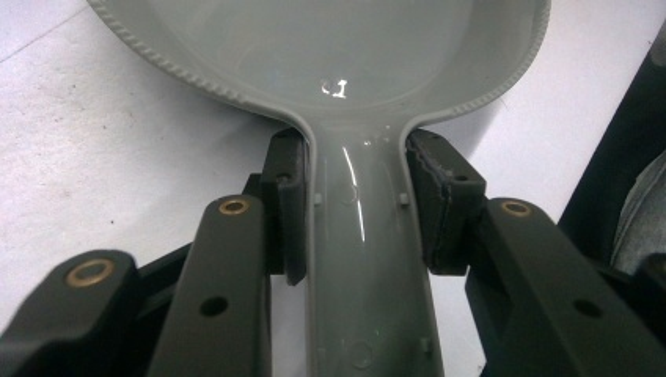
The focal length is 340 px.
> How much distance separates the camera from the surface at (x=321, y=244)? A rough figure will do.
about 9 cm
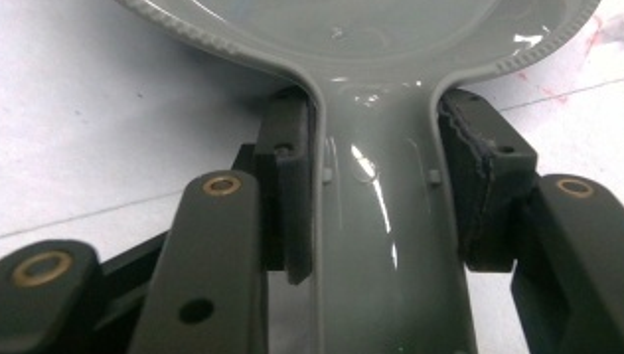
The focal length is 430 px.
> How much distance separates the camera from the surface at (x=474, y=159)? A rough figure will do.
about 8 cm
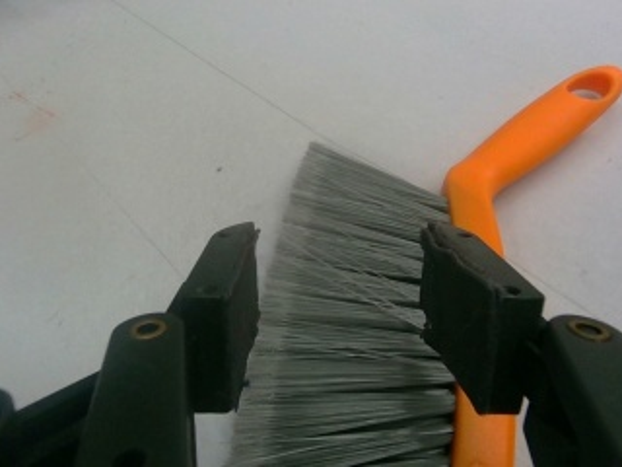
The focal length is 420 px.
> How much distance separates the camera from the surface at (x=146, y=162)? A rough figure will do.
about 20 cm
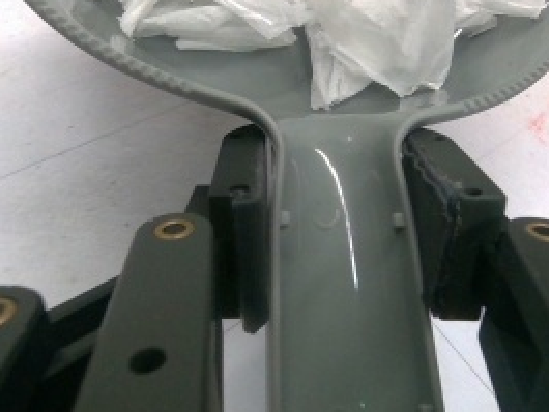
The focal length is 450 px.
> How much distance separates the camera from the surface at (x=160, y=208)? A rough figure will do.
about 17 cm
